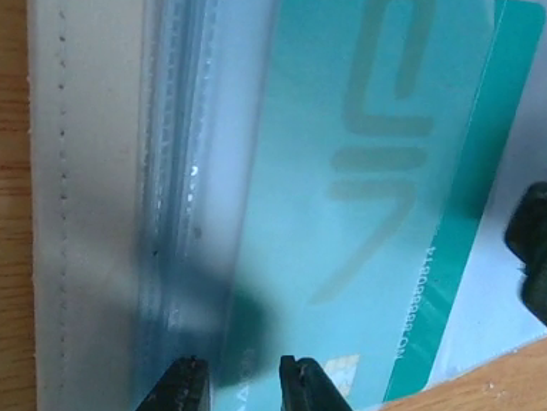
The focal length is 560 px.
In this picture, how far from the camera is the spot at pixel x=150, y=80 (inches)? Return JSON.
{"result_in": 3}

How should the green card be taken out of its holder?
Slide it out gently by its edge, without bending it

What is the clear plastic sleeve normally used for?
Holding and protecting cards

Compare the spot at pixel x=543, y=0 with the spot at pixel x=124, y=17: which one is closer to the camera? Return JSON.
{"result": "spot at pixel x=124, y=17"}

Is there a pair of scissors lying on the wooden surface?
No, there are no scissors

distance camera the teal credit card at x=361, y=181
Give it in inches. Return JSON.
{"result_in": 4}

